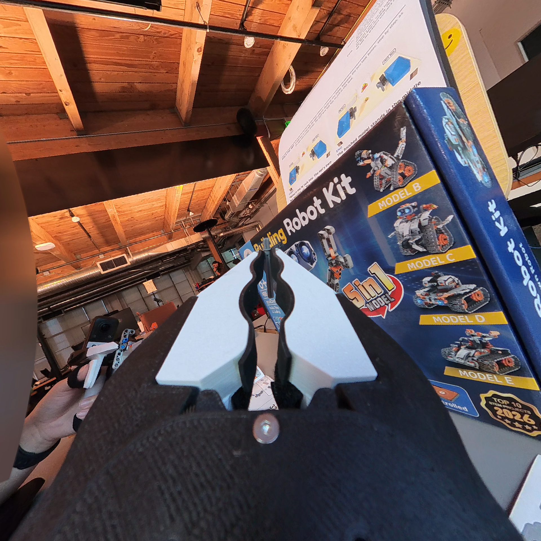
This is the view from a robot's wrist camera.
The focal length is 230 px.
pixel <180, 386> distance to camera: 63 mm
distance camera to the kit box seen at <410, 263>: 159 mm
pixel <61, 38> vs pixel <473, 418> depth delta: 1799 mm
lens-to-pixel <222, 349> distance: 72 mm
